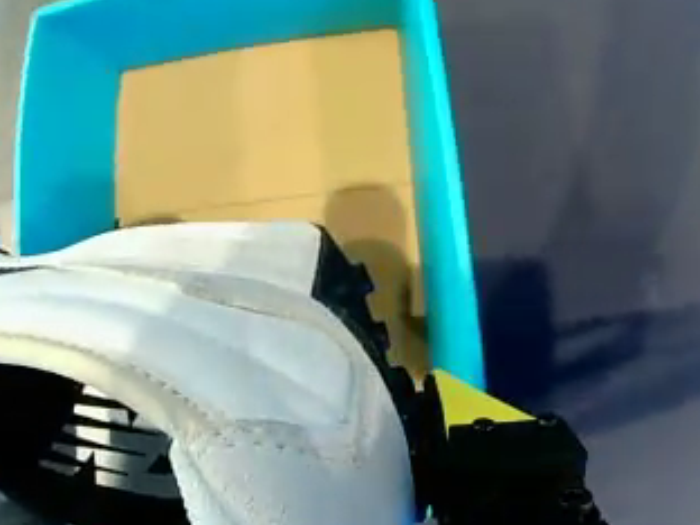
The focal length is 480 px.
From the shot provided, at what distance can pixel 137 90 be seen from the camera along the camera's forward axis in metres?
0.401

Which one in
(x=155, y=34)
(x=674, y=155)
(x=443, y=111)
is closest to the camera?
(x=443, y=111)

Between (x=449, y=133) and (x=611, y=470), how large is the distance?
37.8cm

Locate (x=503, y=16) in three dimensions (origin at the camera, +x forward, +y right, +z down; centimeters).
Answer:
(38.7, 14.4, -23.0)

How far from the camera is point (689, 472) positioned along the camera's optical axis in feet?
1.270

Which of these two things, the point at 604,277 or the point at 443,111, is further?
the point at 604,277

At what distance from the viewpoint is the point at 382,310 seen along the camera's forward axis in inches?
15.58

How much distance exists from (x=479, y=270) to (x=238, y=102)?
0.257 meters

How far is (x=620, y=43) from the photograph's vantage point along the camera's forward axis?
1.247ft

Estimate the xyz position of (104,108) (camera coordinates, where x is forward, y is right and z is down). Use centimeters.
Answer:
(38.0, -23.0, -13.2)

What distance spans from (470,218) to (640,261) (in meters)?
0.174

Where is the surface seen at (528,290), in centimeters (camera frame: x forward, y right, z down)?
(39.3, 15.4, 2.7)

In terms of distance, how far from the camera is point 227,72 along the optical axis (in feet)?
1.303

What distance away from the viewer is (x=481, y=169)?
15.46 inches

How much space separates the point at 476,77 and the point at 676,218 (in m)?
0.242

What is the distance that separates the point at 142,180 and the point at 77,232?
0.084 metres

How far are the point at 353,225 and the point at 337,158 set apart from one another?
5.9cm

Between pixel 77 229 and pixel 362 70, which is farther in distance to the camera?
pixel 362 70

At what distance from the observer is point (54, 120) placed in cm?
31.0

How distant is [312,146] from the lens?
1.296 ft

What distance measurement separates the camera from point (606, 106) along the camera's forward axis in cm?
38.4

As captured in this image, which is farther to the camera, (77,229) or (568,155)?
(568,155)

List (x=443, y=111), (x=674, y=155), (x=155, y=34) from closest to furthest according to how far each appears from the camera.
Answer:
(x=443, y=111)
(x=155, y=34)
(x=674, y=155)
